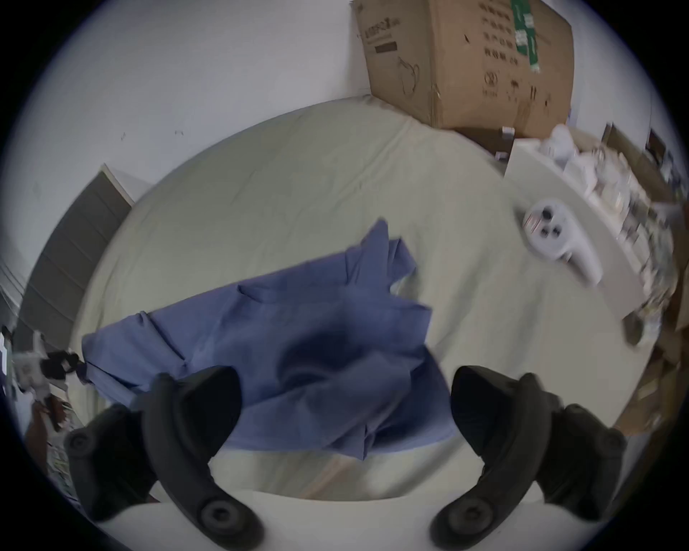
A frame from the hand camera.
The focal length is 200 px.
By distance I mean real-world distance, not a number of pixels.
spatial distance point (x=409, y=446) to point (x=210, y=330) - 0.240 meters.
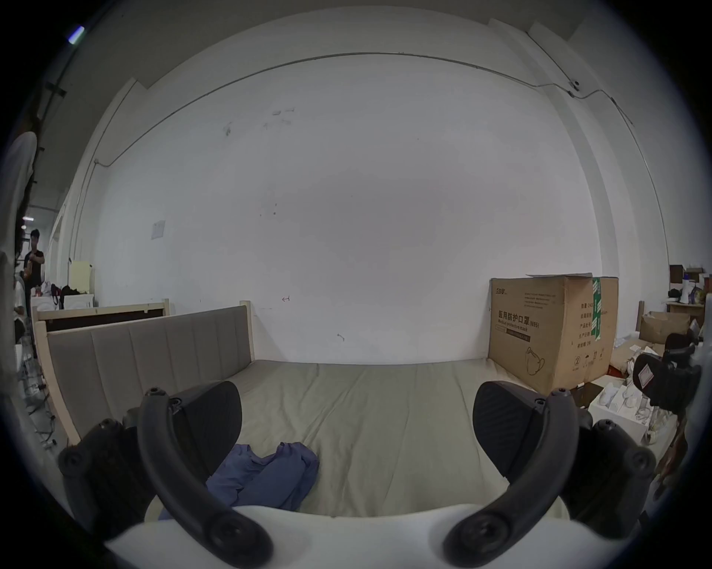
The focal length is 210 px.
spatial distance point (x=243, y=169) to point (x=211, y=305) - 1.031 meters.
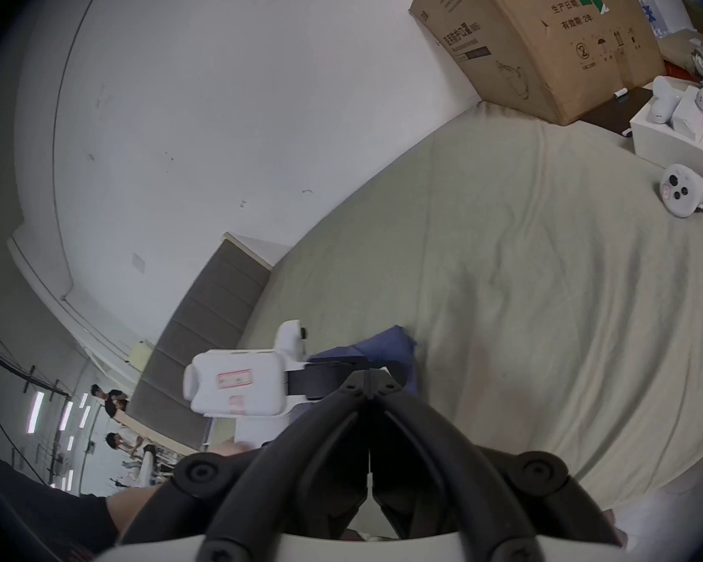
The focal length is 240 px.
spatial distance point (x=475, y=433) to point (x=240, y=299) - 1.299 meters.
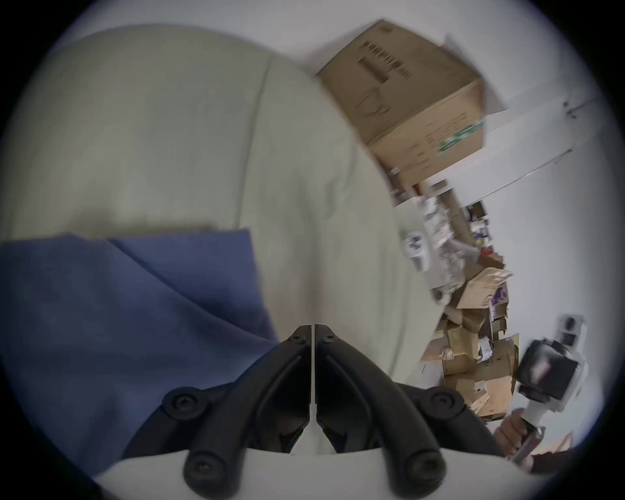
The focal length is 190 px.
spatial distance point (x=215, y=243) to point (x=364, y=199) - 0.299 meters.
